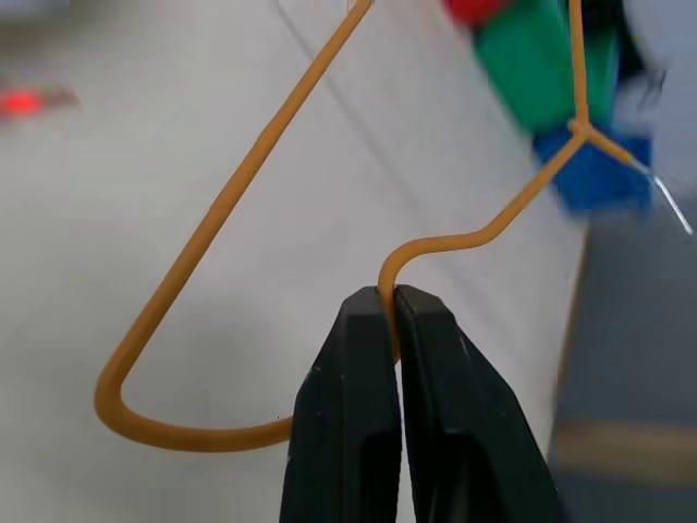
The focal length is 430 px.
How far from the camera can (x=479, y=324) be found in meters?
0.317

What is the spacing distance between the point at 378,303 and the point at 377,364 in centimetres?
2.0

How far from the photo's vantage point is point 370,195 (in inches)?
10.40

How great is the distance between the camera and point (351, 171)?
10.08 inches

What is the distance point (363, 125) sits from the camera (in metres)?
0.273

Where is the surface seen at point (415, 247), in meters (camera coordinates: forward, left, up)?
(0.115, -0.019, 0.004)

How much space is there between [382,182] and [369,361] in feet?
0.719

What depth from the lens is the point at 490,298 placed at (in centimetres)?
33.6

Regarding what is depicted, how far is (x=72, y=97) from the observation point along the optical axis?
15.1 centimetres

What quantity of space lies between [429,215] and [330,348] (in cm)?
24.2

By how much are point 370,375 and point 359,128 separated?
229 millimetres

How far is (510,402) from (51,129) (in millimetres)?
164

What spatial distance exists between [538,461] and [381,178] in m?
0.232

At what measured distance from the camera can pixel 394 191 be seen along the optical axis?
283 millimetres

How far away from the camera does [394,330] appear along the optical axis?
0.089 metres

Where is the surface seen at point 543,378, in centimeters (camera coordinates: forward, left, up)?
(37.3, -17.4, -10.2)

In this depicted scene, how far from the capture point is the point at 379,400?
6.1 cm

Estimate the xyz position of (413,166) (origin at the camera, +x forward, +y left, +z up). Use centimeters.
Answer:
(30.4, -4.9, 6.8)
